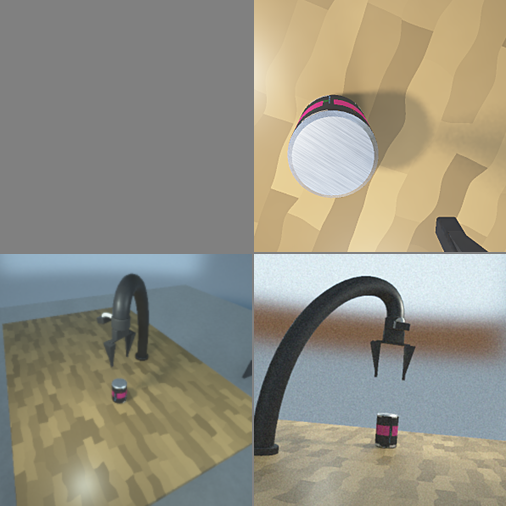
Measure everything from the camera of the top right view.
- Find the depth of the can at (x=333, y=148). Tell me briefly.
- About 27.7 centimetres.
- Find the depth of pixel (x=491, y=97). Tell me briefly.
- About 40.3 centimetres.
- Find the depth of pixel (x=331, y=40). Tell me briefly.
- About 36.6 centimetres.
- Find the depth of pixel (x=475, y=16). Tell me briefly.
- About 38.2 centimetres.
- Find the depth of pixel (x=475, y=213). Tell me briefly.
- About 43.1 centimetres.
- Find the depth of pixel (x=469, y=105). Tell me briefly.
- About 40.1 centimetres.
